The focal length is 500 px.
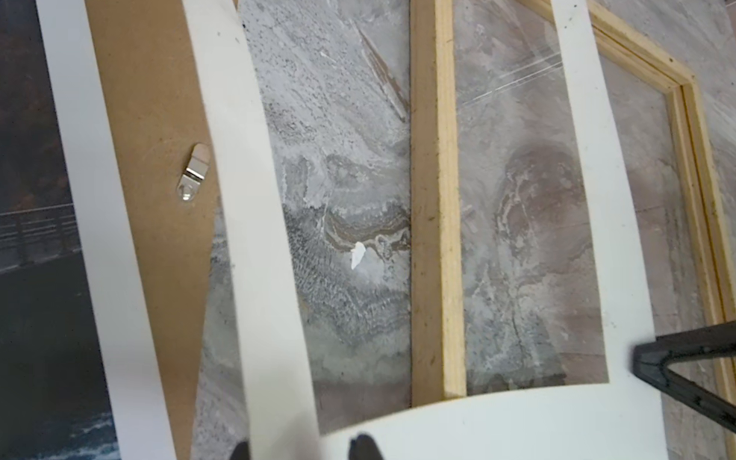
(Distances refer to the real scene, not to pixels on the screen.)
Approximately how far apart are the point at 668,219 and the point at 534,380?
231 mm

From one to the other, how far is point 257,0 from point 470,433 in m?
0.205

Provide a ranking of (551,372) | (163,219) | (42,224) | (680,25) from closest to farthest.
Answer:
(42,224), (163,219), (551,372), (680,25)

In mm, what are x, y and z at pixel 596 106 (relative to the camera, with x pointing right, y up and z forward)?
(145, 76, 341)

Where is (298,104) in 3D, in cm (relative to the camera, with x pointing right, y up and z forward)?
(-3.4, 5.5, 23.0)

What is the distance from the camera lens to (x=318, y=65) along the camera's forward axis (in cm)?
24.2

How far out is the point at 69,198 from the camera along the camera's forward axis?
0.159 m

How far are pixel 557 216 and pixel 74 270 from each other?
0.951ft

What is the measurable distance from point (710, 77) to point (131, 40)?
62.0cm

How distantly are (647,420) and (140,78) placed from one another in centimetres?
30.6

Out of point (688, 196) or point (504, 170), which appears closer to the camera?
point (504, 170)

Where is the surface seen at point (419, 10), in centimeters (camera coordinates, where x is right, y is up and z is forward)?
(2.8, 11.9, 28.5)

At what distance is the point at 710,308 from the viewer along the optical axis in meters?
0.449

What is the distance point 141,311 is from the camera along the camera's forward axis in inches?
6.67

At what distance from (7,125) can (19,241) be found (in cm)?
3.6

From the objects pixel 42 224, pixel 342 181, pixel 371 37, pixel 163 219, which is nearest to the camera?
pixel 42 224

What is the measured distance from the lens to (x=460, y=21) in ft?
1.056

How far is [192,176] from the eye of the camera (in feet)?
0.620

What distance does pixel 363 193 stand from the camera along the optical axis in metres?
0.247

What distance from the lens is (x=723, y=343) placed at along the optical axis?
28.2 centimetres

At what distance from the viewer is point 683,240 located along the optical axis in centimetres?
46.0

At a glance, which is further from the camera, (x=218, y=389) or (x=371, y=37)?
(x=371, y=37)

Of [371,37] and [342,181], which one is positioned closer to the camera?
[342,181]
